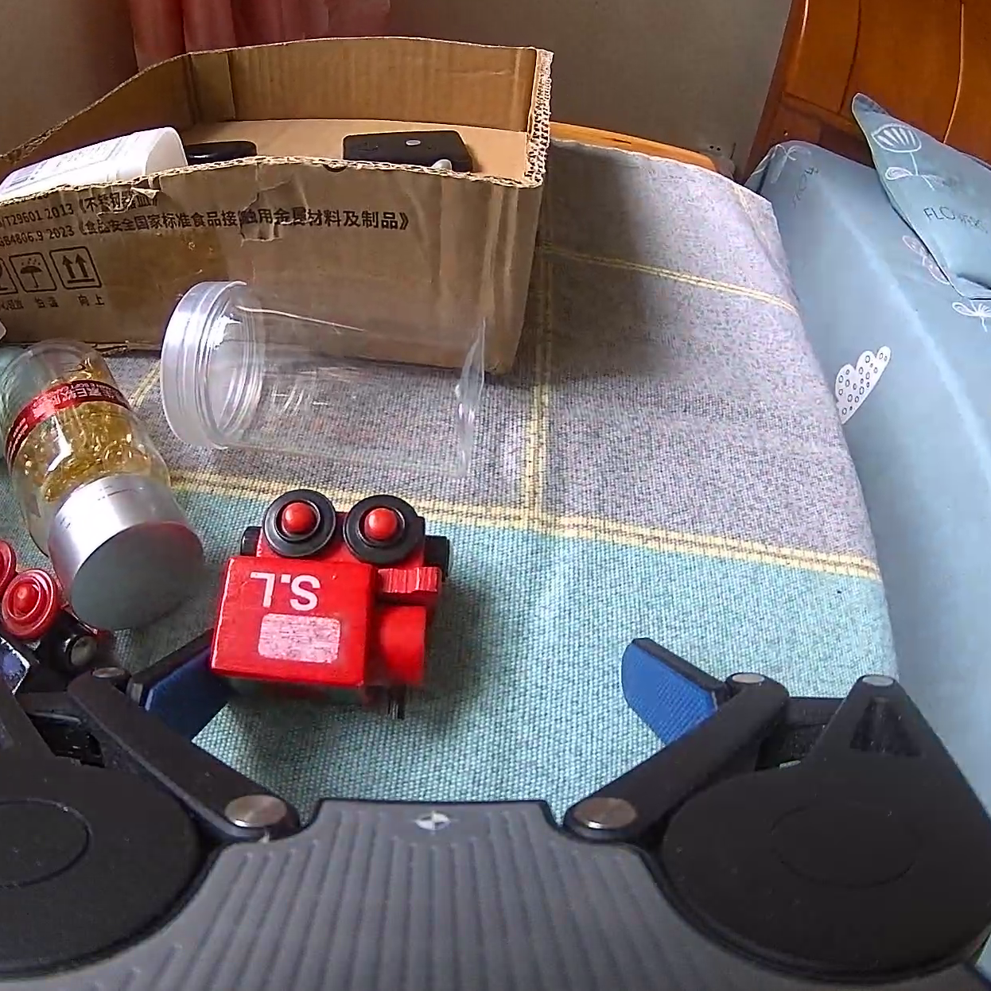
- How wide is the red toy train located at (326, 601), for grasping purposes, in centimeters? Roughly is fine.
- 5 centimeters
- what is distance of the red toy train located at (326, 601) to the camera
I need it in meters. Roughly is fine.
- 0.13 meters
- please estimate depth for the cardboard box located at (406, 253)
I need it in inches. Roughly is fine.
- 6 inches
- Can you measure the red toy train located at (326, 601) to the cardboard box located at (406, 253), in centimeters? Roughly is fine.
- 10 centimeters
